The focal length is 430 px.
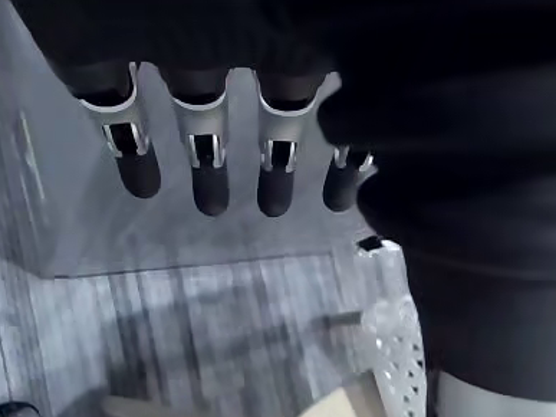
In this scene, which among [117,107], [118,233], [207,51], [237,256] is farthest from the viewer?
[237,256]

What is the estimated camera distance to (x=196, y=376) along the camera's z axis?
1.999ft

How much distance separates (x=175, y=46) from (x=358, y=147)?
40 millimetres

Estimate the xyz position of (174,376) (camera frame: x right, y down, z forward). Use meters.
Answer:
(-0.147, 0.237, 0.595)

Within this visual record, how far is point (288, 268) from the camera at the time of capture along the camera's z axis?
29.54 inches

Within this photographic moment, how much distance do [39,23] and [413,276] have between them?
0.076 meters

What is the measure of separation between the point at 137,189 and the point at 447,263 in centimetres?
12.5

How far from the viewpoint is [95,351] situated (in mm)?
557

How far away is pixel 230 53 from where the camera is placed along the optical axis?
0.269 ft

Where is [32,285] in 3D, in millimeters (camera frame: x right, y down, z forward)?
(-305, 97, 546)

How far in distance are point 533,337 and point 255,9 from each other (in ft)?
0.192

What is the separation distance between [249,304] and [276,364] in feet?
0.356

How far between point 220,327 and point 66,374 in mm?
215

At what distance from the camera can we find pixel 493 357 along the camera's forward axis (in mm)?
54

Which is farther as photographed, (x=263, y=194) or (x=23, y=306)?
(x=23, y=306)

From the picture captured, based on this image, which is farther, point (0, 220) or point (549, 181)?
point (0, 220)

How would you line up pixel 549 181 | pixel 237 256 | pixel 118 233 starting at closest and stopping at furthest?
pixel 549 181
pixel 118 233
pixel 237 256

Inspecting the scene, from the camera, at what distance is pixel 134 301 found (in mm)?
603

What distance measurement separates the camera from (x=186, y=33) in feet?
0.255

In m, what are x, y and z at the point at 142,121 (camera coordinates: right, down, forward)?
(-0.040, -0.025, 0.137)

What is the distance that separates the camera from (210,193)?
0.166 m

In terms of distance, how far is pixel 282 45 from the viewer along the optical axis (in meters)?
0.074

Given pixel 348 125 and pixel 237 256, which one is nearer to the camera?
pixel 348 125
